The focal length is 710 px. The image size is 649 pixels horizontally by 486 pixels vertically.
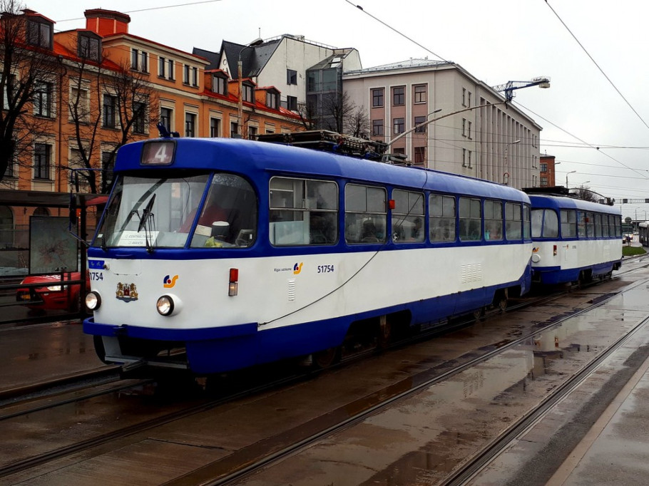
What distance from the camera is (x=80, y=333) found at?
1334 cm

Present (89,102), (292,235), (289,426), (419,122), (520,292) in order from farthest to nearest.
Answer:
(419,122) → (89,102) → (520,292) → (292,235) → (289,426)

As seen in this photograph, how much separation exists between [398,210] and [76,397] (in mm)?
5558

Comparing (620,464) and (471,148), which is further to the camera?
(471,148)

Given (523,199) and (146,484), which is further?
(523,199)

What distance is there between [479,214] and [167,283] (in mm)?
8636

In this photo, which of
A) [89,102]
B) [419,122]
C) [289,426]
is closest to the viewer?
[289,426]

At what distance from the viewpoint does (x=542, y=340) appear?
1327 cm

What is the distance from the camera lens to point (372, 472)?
600cm

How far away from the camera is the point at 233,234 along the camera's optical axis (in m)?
8.03

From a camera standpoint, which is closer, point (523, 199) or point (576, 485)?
point (576, 485)

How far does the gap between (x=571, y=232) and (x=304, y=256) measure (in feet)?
53.7

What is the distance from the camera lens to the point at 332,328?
9.62 metres

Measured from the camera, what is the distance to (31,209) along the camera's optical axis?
95.2ft

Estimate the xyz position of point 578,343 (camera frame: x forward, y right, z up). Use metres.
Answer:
(12.87, 4.58, -1.81)

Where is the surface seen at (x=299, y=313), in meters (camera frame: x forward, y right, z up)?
(8.94, -0.32, -0.89)

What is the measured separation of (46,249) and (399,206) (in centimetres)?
774

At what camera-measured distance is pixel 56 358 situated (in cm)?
1080

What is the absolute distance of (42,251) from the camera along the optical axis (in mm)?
14695

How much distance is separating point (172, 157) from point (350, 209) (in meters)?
2.85

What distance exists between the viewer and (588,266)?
82.7 feet

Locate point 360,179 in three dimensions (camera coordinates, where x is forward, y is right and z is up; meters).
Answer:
(10.28, 0.52, 0.91)

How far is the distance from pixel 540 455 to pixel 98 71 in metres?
35.5
